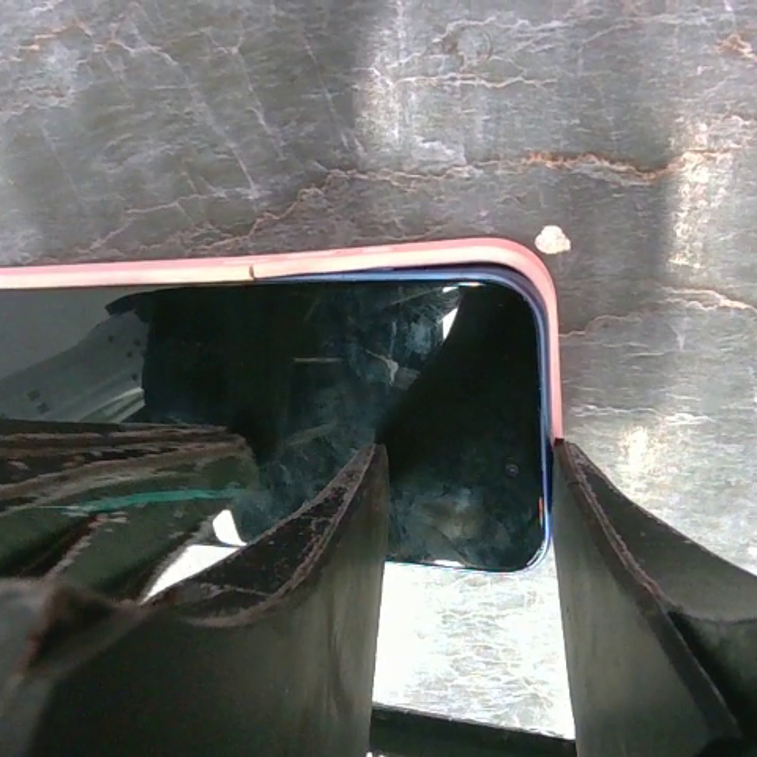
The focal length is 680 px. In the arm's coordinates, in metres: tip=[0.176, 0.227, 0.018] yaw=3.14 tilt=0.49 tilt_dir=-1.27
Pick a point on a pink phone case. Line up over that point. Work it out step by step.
Pink phone case: at (507, 253)
Spot straight below the gripper: (471, 453)
Gap right in the picture ≈ 0.007 m
Gap up in the picture ≈ 0.043 m
Picture right, in the arm's axes = (cos(yaw), sin(yaw)) = (cos(3.14), sin(3.14)) = (-1.000, 0.002)
Picture up, in the arm's axes = (-sin(yaw), cos(yaw)) = (-0.002, -1.000)
Move = gap right × picture right + gap up × picture up = 0.007 × (-1.000, 0.002) + 0.043 × (-0.002, -1.000) = (-0.007, -0.043) m
New position = tip + move = (0.176, 0.227) + (-0.007, -0.043) = (0.169, 0.184) m
Length of the move = √((-0.007)² + (-0.043)²) = 0.044 m
Lined up before the move (within 0.02 m)? 0.044 ≥ 0.02, so no
